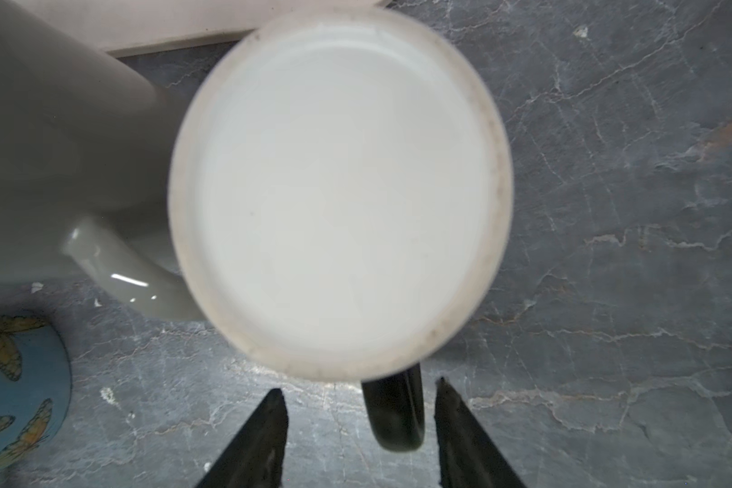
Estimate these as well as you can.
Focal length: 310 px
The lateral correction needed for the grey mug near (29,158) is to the left.
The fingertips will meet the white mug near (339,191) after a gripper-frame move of 0.4cm left, 6.7cm up and 0.3cm back.
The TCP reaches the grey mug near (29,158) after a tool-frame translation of 7.6cm left, 7.1cm up and 0.7cm forward.
